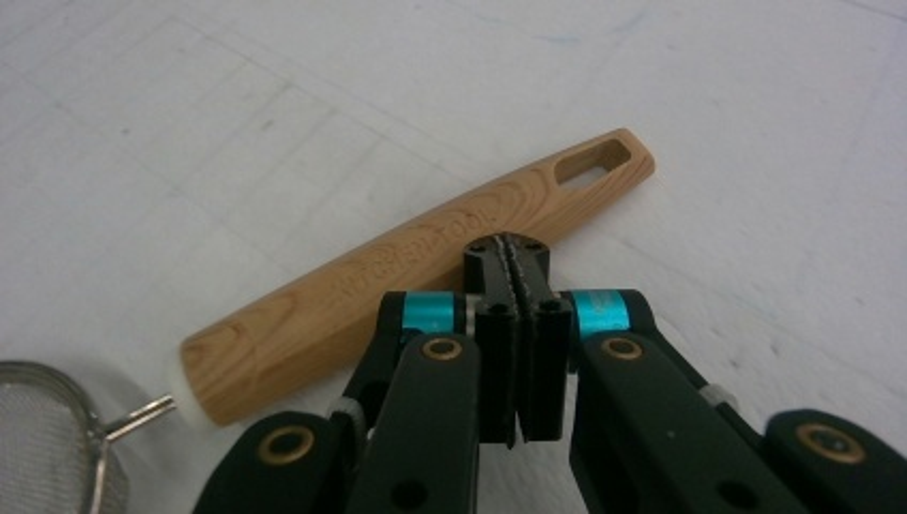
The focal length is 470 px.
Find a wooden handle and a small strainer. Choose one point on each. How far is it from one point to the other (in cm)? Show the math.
Wooden handle: at (294, 337), depth ≈ 10.1 cm
Small strainer: at (60, 472), depth ≈ 10.1 cm
Difference in the image plane ≈ 5.9 cm
Depth difference = 10.1 - 10.1 = 0.0 cm
Distance = sqrt(difference in the image plane^2 + depth difference^2) = sqrt(5.9^2 + 0.0^2) = 5.9 cm
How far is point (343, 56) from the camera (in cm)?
15.3
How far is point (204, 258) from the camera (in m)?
0.123
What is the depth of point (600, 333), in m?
0.072
